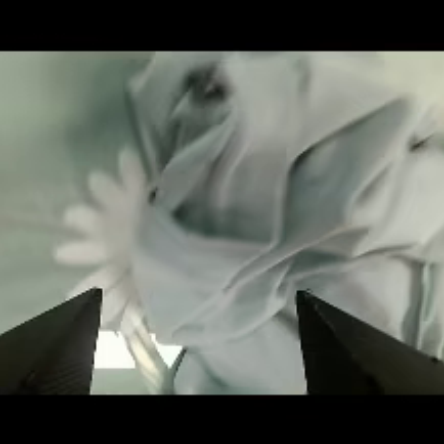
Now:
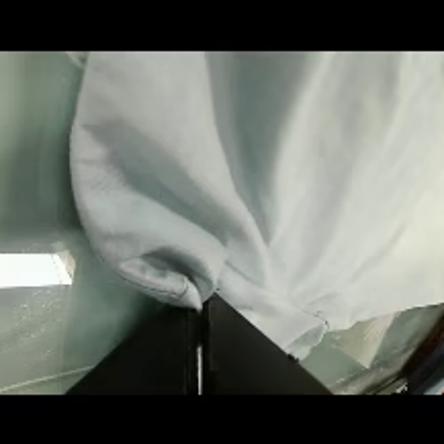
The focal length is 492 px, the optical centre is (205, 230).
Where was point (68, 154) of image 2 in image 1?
out of view
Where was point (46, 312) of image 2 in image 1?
out of view
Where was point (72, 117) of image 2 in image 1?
out of view
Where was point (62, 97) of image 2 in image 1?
out of view
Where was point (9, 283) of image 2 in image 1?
out of view
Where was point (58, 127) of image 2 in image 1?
out of view
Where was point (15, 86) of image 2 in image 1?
out of view
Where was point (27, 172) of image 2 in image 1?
out of view
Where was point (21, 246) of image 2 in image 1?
out of view
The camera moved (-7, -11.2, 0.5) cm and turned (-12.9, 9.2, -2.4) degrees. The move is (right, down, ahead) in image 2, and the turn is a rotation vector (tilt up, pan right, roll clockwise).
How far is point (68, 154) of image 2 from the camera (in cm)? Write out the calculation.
In image 1: out of view, so can't triangulate
Depth by eye ≈ 13.6 cm
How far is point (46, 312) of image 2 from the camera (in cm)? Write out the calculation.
In image 1: out of view, so can't triangulate
Depth by eye ≈ 16.5 cm
